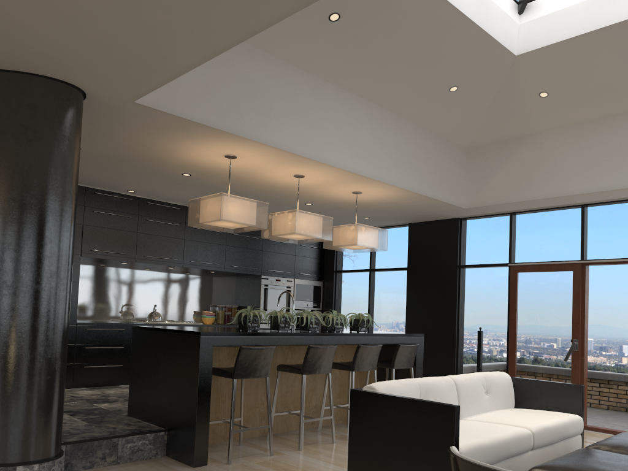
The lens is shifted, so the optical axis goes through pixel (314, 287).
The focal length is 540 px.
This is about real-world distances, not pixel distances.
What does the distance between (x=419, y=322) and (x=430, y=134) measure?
288 cm

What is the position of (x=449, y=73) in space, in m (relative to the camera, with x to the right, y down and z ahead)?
(1.39, -2.20, 5.57)

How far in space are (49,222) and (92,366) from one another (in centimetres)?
366

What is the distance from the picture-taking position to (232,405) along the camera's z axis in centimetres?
446

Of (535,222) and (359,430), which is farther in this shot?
(535,222)

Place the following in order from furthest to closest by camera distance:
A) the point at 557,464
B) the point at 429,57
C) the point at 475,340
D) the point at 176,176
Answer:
the point at 475,340 → the point at 176,176 → the point at 429,57 → the point at 557,464

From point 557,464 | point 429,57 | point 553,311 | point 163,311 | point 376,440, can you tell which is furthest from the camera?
point 163,311

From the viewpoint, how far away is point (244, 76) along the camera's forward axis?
465cm

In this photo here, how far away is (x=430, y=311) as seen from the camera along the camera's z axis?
8.08 m

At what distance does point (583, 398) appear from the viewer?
14.8ft

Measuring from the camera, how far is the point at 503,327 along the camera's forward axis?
735 centimetres

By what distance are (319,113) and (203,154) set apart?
1193 millimetres

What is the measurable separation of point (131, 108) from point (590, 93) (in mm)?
4643

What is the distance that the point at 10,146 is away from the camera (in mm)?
3485

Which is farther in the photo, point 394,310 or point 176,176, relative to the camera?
point 394,310

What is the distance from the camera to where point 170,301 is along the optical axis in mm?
8341

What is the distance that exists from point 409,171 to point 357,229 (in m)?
0.97

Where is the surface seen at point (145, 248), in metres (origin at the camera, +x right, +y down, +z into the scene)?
(-2.28, -0.53, 7.32)

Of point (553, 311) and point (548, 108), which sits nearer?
point (548, 108)

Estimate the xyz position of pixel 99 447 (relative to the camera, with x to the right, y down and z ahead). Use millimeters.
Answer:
(-1654, 1231, 4166)

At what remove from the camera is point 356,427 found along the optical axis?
3616 millimetres

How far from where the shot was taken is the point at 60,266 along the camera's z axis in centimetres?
363

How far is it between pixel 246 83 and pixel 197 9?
6.56 feet
